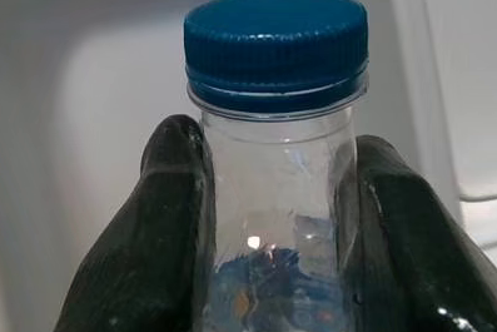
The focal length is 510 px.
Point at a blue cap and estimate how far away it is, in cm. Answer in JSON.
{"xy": [267, 51], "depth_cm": 6.8}
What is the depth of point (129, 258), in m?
0.063
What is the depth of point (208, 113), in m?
0.078
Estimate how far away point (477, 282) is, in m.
0.060
